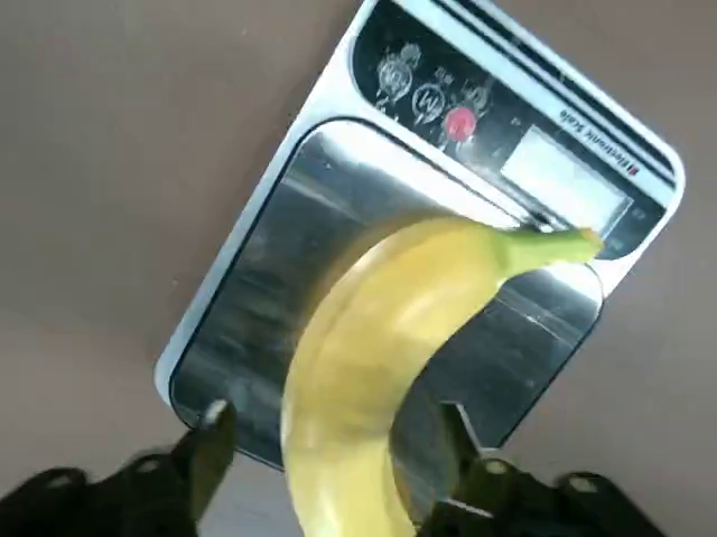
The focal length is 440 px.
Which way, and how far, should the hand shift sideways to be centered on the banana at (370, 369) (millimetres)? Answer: right 12
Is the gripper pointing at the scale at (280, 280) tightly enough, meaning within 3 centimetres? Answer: no
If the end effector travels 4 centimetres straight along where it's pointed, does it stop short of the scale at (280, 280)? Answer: no
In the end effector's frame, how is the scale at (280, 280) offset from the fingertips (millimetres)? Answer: left 24, up 46, forward 25
